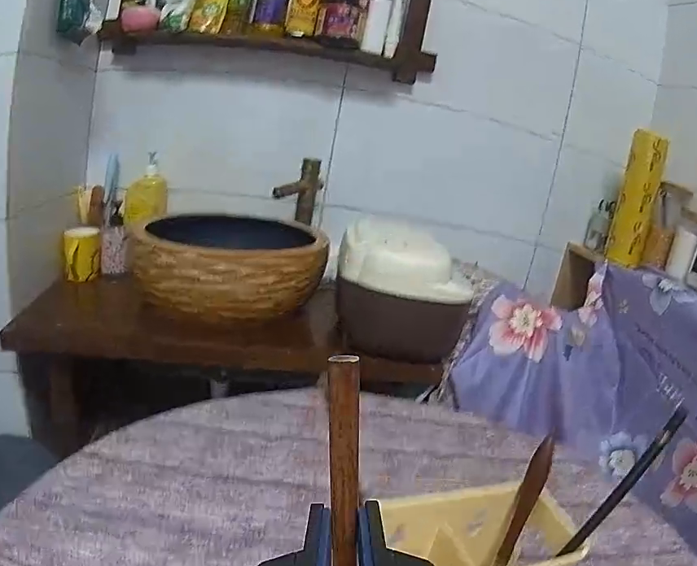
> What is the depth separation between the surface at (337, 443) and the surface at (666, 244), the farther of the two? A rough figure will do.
Looks like 981 millimeters.
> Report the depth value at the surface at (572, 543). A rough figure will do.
251 millimeters from the camera.
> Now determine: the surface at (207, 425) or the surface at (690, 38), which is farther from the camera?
Farther: the surface at (690, 38)
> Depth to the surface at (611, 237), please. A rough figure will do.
Estimated at 1168 millimeters.
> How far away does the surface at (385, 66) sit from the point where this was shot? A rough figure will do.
Looks like 1102 millimeters.
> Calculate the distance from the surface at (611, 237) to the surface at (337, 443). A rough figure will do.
Best guess: 1272 millimeters.
